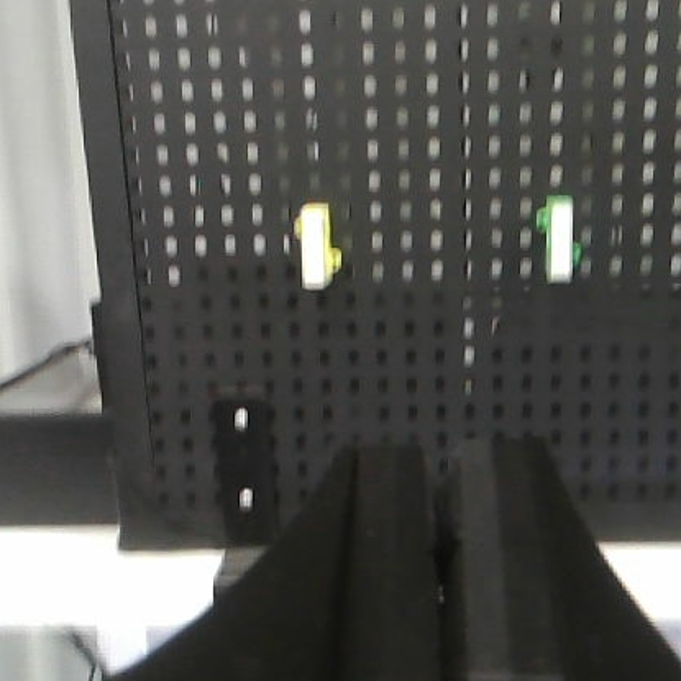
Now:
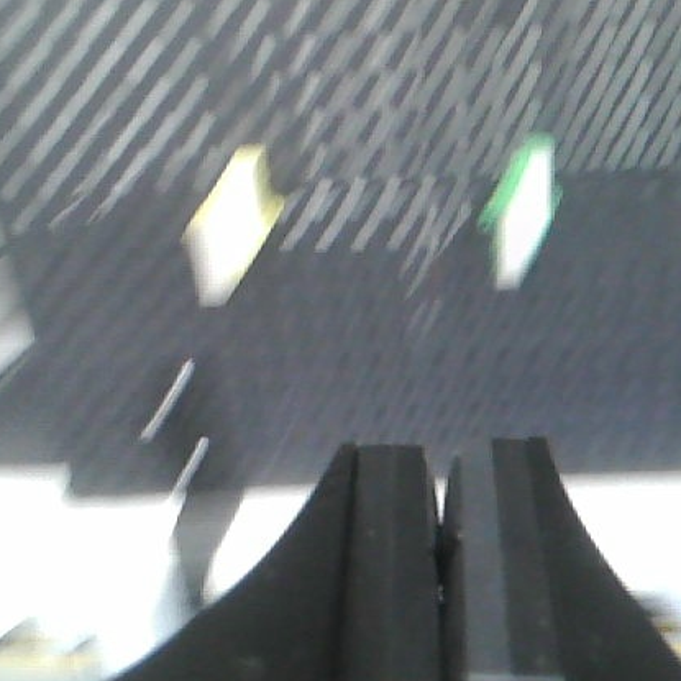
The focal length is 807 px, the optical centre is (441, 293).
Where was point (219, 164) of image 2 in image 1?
[292, 216]
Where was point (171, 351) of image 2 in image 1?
[234, 391]
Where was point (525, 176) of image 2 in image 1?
[553, 225]
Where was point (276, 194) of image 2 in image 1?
[335, 247]
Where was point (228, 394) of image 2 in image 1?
[284, 432]
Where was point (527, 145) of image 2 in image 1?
[550, 202]
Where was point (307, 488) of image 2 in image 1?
hidden
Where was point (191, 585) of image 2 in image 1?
hidden
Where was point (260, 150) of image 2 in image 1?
[327, 204]
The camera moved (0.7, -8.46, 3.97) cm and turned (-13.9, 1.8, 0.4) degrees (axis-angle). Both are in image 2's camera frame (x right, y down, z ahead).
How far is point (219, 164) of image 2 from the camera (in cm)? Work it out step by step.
Same point in image 1: (292, 216)
Lens distortion: small
With the camera's turn undone = (292, 216) rotated by (13.9, -1.8, -0.4) degrees = (255, 10)
Shift in y = 10 − 164 = -154 px
Pixels from centre = 10 − 293 = -283 px
Depth = (focal length × move down − pixels from centre × move ahead) ÷ shift = (807 × (-8.46) − (-283) × 3.97) ÷ (-154) = (-6827.22 − (-1123.51)) ÷ (-154) = -5703.71 ÷ (-154) = 37.0 cm
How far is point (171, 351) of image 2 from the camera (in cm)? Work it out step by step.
Same point in image 1: (234, 391)
Lens distortion: small
With the camera's turn undone = (234, 391) rotated by (13.9, -1.8, -0.4) degrees = (207, 196)
Shift in y = 196 − 351 = -155 px
Pixels from centre = 196 − 293 = -97 px
Depth = (focal length × move down − pixels from centre × move ahead) ÷ shift = (807 × (-8.46) − (-97) × 3.97) ÷ (-155) = (-6827.22 − (-385.09)) ÷ (-155) = -6442.13 ÷ (-155) = 41.6 cm
